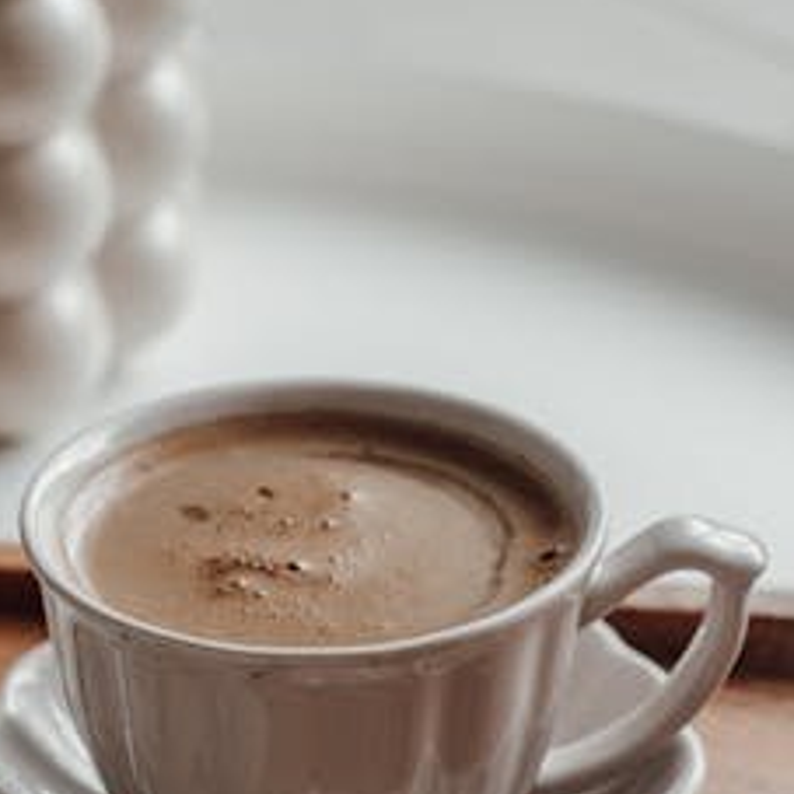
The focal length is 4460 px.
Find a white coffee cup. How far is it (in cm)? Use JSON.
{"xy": [372, 711], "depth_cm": 66.5}
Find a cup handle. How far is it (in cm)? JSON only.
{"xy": [694, 666], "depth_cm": 69.5}
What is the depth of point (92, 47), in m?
0.833
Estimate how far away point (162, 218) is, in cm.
87.6
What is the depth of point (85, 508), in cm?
70.7
